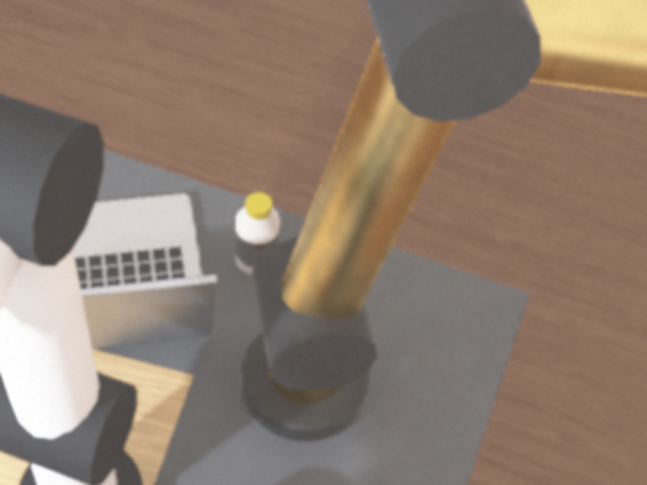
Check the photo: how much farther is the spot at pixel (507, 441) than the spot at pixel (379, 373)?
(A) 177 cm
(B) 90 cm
(B) 90 cm
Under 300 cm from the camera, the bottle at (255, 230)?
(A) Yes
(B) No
(A) Yes
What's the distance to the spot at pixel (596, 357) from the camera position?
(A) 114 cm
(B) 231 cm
(B) 231 cm
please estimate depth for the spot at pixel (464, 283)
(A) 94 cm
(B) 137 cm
(B) 137 cm
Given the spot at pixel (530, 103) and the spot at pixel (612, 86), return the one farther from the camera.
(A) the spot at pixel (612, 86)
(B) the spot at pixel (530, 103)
(B) the spot at pixel (530, 103)
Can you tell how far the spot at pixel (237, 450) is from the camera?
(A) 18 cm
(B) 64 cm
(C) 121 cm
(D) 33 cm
(C) 121 cm
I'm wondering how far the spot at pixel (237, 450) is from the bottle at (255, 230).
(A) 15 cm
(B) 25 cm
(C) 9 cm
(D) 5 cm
(B) 25 cm
